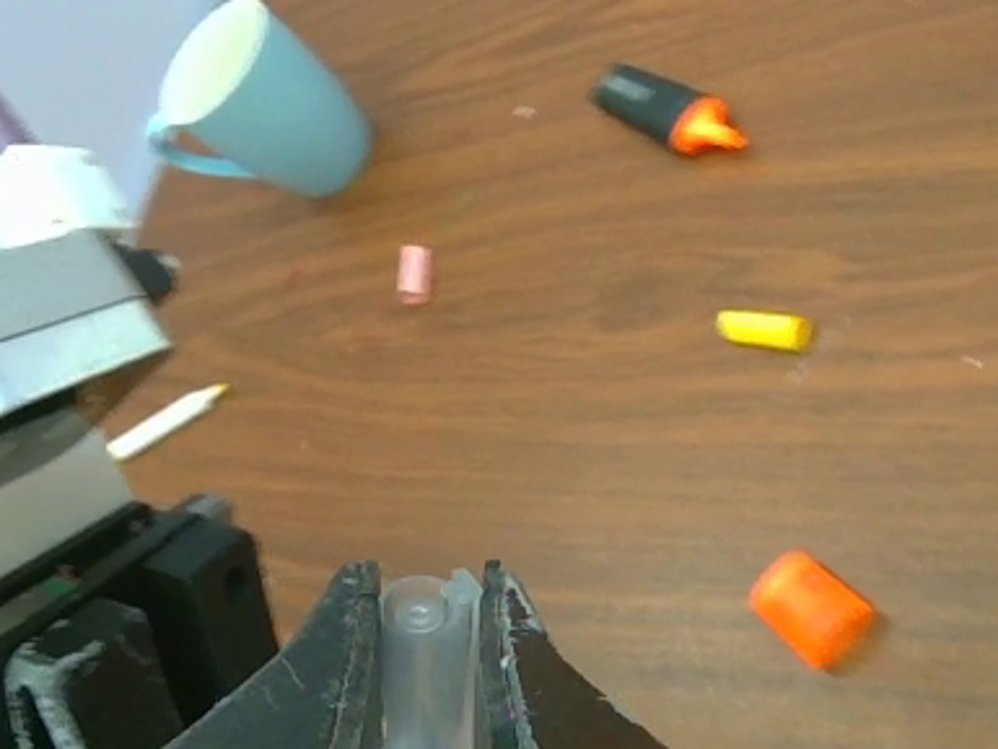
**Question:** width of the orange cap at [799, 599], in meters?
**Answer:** I'd estimate 0.026 meters.

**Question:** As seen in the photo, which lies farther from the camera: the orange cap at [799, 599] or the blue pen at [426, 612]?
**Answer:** It would be the orange cap.

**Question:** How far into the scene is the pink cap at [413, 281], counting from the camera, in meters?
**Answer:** I'd say 0.543 meters.

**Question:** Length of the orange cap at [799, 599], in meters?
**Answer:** Estimated 0.037 meters.

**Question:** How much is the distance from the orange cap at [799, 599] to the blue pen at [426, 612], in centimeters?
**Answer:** I'd say 23.9 centimeters.

